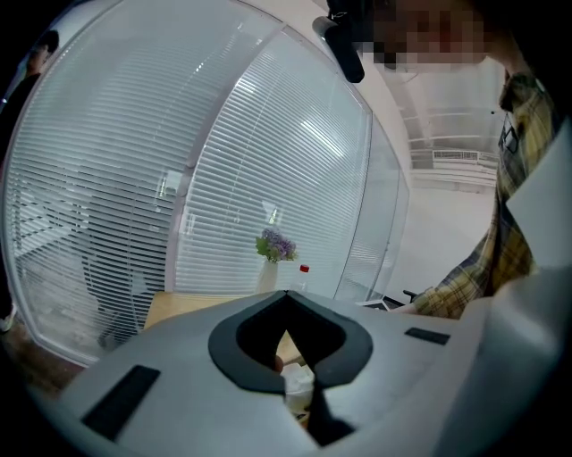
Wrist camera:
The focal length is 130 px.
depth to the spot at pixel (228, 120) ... 41.8 cm
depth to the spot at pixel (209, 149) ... 40.8 cm
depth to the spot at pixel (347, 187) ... 87.0 cm
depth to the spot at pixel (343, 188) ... 84.7 cm
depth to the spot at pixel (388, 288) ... 218.4 cm
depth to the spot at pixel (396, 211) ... 164.9 cm
